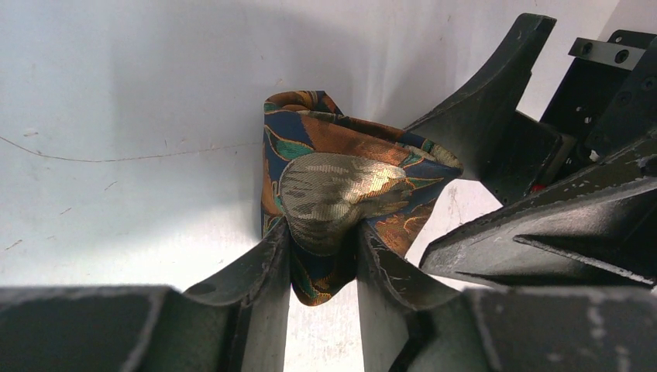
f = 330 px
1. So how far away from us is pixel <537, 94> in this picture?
31.0 centimetres
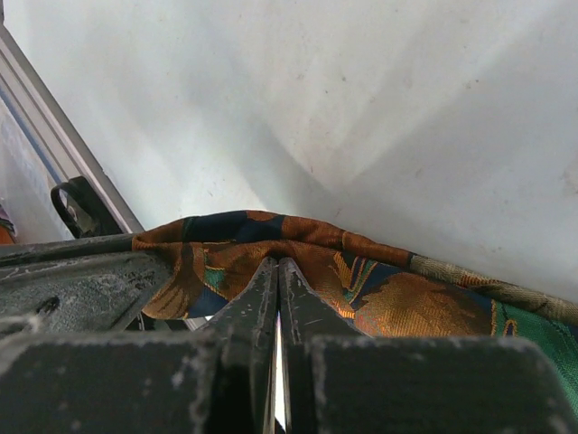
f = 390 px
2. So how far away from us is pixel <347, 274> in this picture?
13.9 centimetres
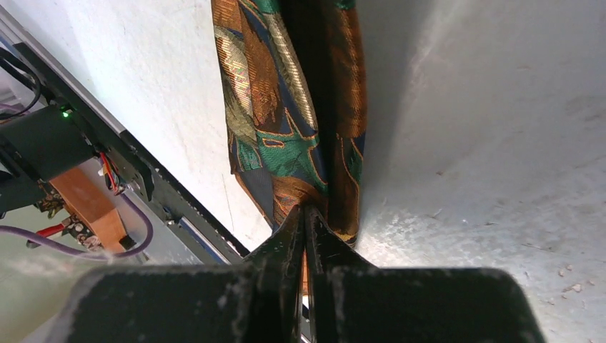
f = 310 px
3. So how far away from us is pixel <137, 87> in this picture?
20.1 centimetres
